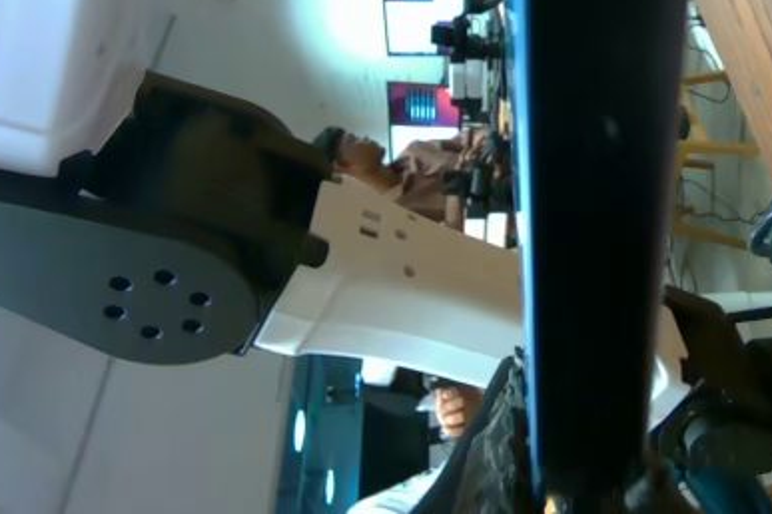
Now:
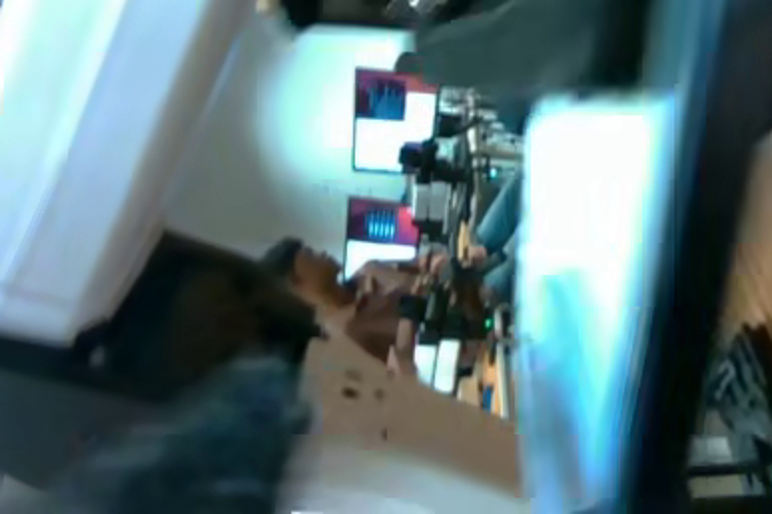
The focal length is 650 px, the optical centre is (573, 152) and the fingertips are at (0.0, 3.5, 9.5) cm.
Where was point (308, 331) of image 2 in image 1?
[319, 175]
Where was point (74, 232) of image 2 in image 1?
[26, 54]
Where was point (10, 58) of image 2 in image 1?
out of view
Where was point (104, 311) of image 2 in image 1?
[87, 143]
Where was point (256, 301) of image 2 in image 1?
[258, 144]
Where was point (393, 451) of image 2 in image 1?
[420, 287]
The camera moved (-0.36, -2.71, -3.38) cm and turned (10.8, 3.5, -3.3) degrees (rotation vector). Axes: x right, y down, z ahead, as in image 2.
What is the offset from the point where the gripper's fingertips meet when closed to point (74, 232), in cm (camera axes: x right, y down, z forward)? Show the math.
Match in image 1: (26, 54)
Lens distortion: small
Without the rotation = (26, 54) rotated by (-10.8, -3.5, 3.3) degrees = (-33, 142)
Shift in x = -33 - 74 = -107 px
Pixels from centre = -33 - 573 = -606 px
Depth = (focal length * move right - pixels from centre * move ahead) / shift = (650 * (-0.36) - (-606) * (-3.38)) / (-107) = (-234 - 2048.28) / (-107) = -2282.28 / (-107) = 21.3 cm
Right of the camera ~ -16.6 cm
Down from the camera ~ 2.7 cm
Offset = (right, down, depth) - fingertips = (-16.6, 2.7, 21.3) - (0.0, 3.5, 9.5) = (-16.6, -0.8, 11.8) cm
If I closed now, would that point be between the fingertips? no
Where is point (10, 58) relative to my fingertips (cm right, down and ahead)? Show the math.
Match in image 1: out of view, so can't triangulate
Depth by eye ~ 19.1 cm
Right of the camera ~ -16.8 cm
Down from the camera ~ -2.8 cm
Offset = (right, down, depth) - fingertips = (-16.8, -2.8, 19.1) - (0.0, 3.5, 9.5) = (-16.8, -6.3, 9.6) cm
If I closed now, would that point be between the fingertips? no
